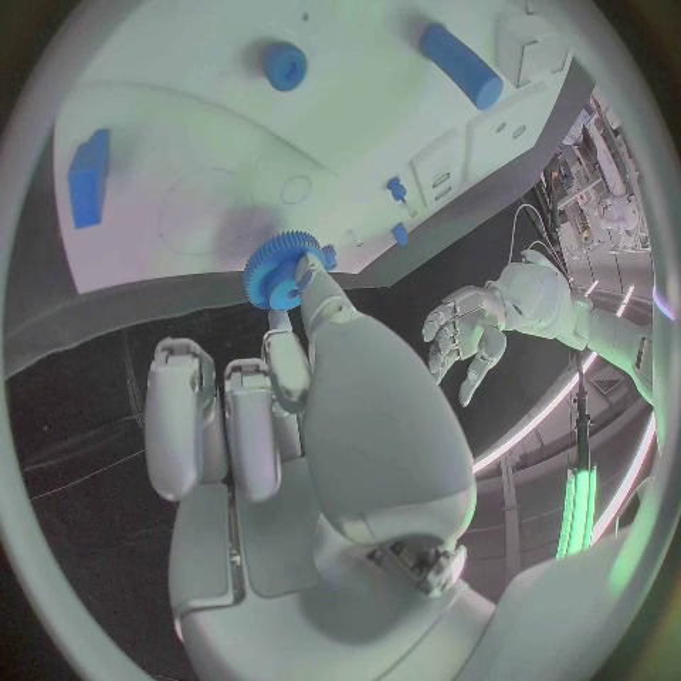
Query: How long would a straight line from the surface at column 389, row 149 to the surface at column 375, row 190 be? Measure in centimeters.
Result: Around 4.4 centimeters.
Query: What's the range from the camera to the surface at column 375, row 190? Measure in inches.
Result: That's 6.3 inches.
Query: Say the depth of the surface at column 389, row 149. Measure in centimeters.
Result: 11.7 centimeters from the camera.
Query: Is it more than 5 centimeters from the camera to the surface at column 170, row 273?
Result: yes
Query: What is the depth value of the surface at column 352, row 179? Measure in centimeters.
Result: The depth is 13.5 centimeters.
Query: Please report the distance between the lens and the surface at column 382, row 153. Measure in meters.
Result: Around 0.119 meters.
